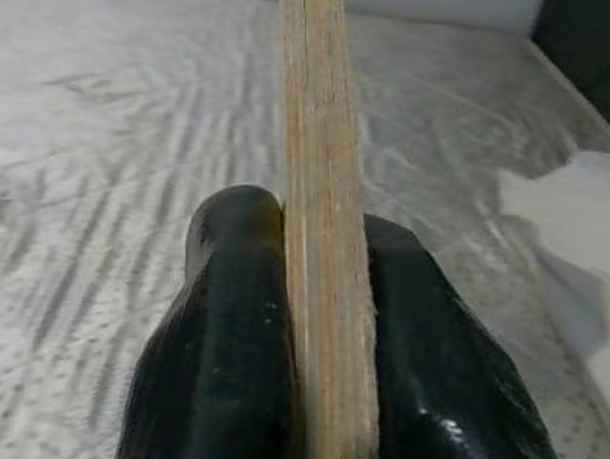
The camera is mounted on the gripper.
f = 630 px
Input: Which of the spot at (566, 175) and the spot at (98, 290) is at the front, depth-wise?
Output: spot at (98, 290)
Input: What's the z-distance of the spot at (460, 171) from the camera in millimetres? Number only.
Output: 922
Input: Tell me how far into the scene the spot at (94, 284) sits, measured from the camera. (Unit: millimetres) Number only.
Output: 612
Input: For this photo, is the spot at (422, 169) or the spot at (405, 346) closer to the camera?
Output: spot at (405, 346)
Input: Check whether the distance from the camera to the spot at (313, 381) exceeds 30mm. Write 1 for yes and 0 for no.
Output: 1
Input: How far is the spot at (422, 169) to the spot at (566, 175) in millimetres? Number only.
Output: 207
